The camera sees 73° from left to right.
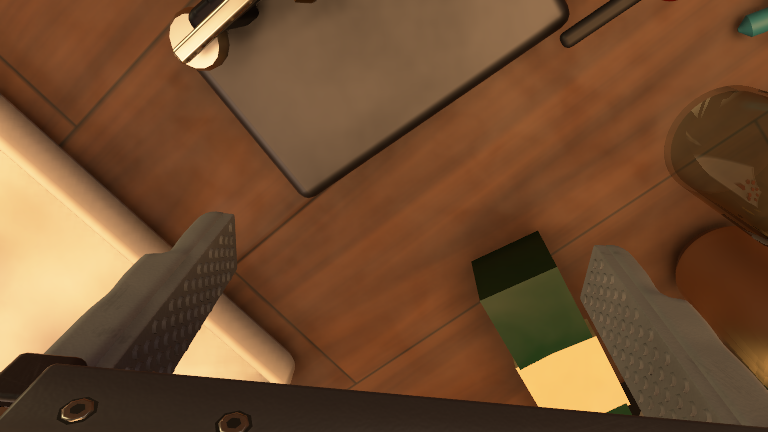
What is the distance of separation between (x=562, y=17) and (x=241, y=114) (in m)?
0.18

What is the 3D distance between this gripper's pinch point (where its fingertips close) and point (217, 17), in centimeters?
13.1

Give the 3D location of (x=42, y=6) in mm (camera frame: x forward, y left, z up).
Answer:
(294, 195, 119)

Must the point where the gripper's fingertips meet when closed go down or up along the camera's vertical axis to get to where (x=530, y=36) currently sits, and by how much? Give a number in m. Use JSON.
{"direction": "up", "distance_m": 0.105}

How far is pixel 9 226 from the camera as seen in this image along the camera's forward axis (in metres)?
0.34

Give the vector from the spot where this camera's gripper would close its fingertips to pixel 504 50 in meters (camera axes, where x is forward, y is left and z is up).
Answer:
(0.104, -0.054, 0.098)

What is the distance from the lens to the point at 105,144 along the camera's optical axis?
0.33 metres

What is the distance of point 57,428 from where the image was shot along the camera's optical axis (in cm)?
6.5

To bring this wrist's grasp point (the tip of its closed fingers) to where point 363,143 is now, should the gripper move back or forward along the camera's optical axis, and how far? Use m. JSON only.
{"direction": "forward", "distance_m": 0.127}

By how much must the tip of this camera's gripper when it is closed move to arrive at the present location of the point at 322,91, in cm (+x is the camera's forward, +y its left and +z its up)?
(11.7, 4.2, 8.0)

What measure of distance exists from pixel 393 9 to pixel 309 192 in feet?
0.37

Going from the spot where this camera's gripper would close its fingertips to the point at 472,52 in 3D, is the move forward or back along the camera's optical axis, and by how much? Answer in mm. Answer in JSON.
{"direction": "forward", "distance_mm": 105}

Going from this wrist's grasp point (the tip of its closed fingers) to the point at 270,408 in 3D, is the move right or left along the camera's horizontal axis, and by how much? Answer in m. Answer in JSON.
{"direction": "left", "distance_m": 0.024}

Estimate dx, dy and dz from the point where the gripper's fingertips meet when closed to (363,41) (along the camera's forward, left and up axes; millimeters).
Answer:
(105, 19, 104)

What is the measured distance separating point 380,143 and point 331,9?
0.07m

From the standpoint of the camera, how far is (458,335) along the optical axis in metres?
0.37

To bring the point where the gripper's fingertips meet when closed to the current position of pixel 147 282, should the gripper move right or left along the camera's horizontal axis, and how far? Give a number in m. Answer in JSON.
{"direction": "left", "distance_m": 0.063}

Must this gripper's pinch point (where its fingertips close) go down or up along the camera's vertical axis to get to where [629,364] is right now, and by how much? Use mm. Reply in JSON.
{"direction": "down", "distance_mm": 24}

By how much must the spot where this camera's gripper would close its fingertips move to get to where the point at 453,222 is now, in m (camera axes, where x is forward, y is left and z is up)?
(0.173, -0.037, 0.009)

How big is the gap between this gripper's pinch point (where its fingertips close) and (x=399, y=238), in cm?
17.9
